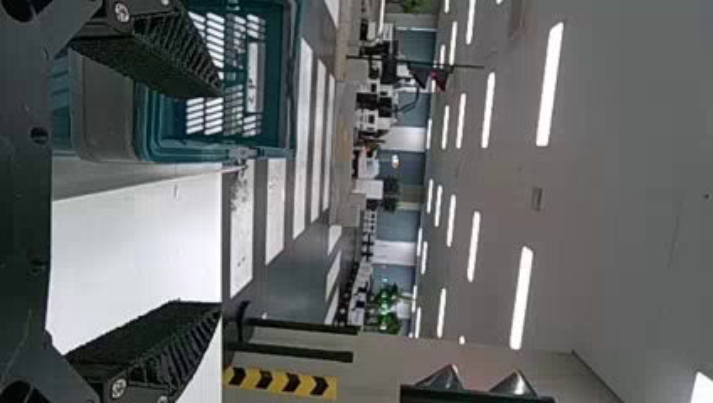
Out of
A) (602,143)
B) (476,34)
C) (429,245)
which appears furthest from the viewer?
(429,245)

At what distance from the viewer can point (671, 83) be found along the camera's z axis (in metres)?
2.195

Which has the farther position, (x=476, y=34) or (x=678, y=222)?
(x=476, y=34)

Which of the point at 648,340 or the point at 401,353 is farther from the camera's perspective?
the point at 401,353

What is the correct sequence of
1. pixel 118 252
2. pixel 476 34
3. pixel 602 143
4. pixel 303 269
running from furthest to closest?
pixel 476 34
pixel 303 269
pixel 602 143
pixel 118 252

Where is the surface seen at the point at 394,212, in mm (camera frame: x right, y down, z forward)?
(1178, 397, 11464)

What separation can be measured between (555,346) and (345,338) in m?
1.942

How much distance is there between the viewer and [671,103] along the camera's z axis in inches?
85.83

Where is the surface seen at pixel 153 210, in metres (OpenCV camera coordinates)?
(-0.254, 0.014, 0.454)

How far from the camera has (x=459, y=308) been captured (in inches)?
280.23

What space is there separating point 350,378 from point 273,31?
98.97 inches

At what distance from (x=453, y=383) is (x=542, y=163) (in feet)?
9.631

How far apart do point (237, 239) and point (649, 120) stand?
2884mm

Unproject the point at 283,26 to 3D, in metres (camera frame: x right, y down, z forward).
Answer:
(-0.092, -0.218, 0.454)

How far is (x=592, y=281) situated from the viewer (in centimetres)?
283.9

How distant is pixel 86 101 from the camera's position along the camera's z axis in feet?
0.591

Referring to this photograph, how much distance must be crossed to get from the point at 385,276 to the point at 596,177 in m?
8.928

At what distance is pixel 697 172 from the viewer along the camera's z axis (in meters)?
1.957

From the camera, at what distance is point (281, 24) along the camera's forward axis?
454 mm

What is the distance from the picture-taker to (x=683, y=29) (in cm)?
215.4

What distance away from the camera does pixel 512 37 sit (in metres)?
5.112

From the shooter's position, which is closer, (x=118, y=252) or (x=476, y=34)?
(x=118, y=252)

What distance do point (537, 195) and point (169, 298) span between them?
4.155m
